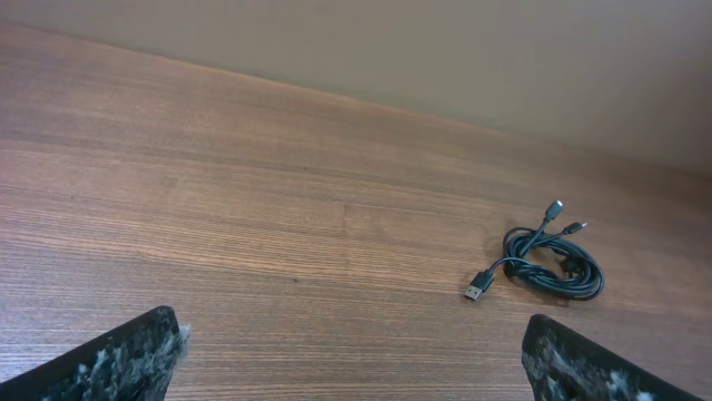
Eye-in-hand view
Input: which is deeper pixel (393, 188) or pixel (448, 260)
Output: Pixel (393, 188).
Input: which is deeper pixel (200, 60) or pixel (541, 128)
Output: Pixel (541, 128).
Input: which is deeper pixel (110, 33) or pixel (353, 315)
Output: Pixel (110, 33).
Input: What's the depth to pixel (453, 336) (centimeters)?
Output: Approx. 29 centimeters.
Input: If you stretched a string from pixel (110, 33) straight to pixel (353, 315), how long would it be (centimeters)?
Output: Approx. 54 centimeters.
